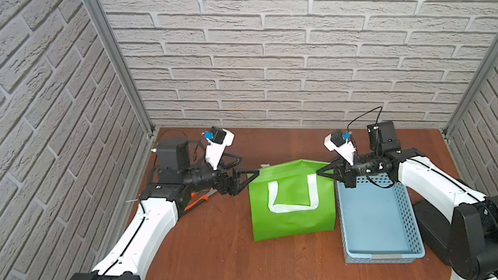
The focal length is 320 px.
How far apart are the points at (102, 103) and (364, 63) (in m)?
0.835
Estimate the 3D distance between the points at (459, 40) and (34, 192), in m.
1.217
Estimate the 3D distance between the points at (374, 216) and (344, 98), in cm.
44.4
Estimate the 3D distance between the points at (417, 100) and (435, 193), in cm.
68.3
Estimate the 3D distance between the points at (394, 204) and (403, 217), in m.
0.066
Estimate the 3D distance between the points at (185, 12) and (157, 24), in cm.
10.1
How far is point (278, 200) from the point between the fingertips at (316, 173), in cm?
12.9
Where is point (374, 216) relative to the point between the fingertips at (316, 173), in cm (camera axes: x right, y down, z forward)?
19.0, 14.0, 12.2
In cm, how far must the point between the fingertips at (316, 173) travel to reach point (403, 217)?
32.3
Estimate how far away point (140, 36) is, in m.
0.972
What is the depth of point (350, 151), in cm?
78.9
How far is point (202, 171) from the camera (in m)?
0.707
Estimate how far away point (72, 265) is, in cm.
83.5
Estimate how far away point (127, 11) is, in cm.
91.7
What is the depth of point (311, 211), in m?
0.874
